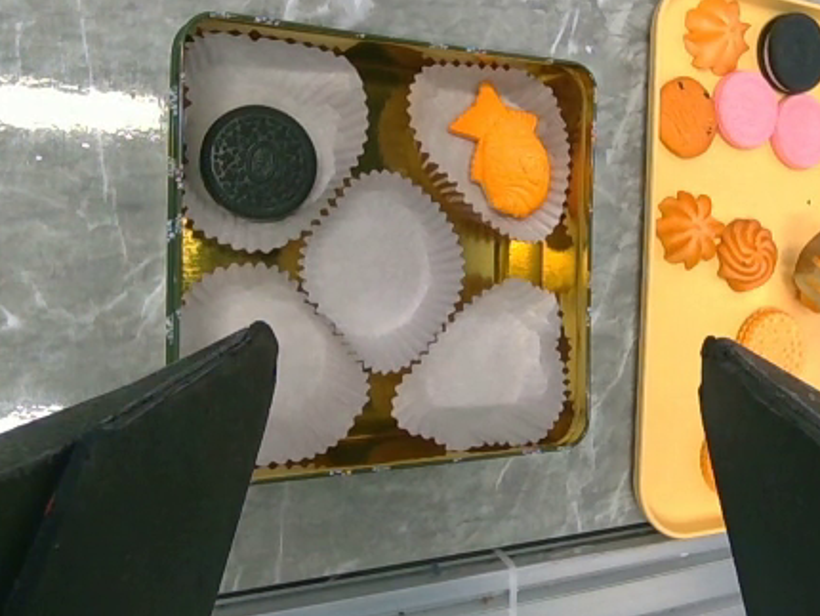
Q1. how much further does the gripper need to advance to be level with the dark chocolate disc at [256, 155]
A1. 13.7 centimetres

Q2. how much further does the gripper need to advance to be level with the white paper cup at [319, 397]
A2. 6.8 centimetres

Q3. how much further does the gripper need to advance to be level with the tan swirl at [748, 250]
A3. 19.3 centimetres

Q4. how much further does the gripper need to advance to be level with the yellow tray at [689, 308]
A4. 16.5 centimetres

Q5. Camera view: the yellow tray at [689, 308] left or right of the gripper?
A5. right

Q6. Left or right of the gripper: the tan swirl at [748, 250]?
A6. right

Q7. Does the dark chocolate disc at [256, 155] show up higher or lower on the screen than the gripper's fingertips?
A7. higher

